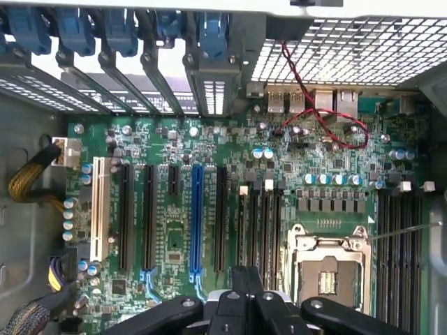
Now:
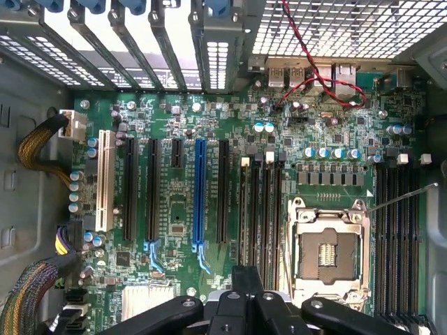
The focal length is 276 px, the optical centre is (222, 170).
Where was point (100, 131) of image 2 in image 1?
[95, 158]
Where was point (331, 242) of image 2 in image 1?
[331, 270]
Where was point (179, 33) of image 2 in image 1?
[174, 72]
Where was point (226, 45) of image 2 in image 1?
[223, 83]
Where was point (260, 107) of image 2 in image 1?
[259, 131]
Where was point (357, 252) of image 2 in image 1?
[358, 280]
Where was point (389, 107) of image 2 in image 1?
[391, 131]
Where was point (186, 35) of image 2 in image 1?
[180, 74]
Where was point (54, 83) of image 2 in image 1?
[46, 110]
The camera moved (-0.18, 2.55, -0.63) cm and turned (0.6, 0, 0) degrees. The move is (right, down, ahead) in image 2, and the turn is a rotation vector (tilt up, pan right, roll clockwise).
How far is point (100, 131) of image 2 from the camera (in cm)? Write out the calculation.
Match in image 1: (95, 158)
Lens distortion: small
With the camera's turn undone = (95, 158) rotated by (-0.6, 0, 0) degrees = (95, 161)
Disparity in y = 161 - 131 = 30 px
Pixels from centre = 161 - 170 = -9 px
Depth = (focal length * move down - pixels from centre * move ahead) / disparity = (276 * 2.55 - (-9) * (-0.63)) / 30 = (703.8 - 5.67) / 30 = 698.13 / 30 = 23.3 cm
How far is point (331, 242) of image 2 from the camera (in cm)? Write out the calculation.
Match in image 1: (331, 270)
Lens distortion: small
With the camera's turn undone = (331, 270) rotated by (-0.6, 0, 0) degrees = (331, 273)
Disparity in y = 273 - 242 = 31 px
Pixels from centre = 273 - 170 = 103 px
Depth = (focal length * move down - pixels from centre * move ahead) / disparity = (276 * 2.55 - 103 * (-0.63)) / 31 = (703.8 - (-64.89)) / 31 = 768.69 / 31 = 24.8 cm
